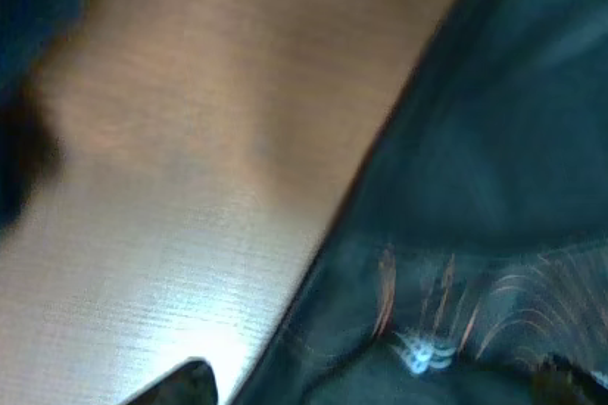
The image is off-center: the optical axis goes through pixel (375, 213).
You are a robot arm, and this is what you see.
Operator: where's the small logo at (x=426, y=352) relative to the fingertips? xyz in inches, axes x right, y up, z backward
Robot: (0.9, -1.2, -5.0)
